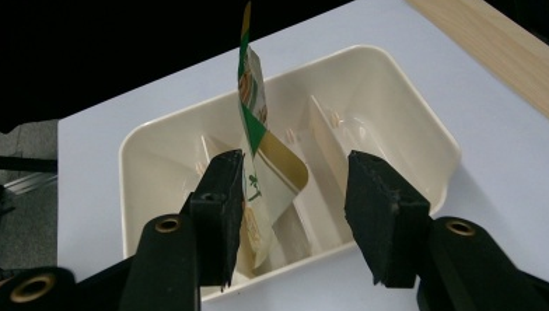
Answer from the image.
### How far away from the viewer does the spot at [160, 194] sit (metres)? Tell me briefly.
Close to 0.282 m.

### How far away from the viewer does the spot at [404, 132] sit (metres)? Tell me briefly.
Close to 0.262 m.

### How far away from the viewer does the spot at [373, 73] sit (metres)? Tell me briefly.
Close to 0.271 m.

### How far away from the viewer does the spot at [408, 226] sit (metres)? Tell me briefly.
Close to 0.071 m.

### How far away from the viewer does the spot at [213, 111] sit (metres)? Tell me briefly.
Close to 0.263 m.

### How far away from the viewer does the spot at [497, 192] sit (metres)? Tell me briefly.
Close to 0.270 m.

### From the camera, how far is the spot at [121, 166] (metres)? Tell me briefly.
Maybe 0.238 m.

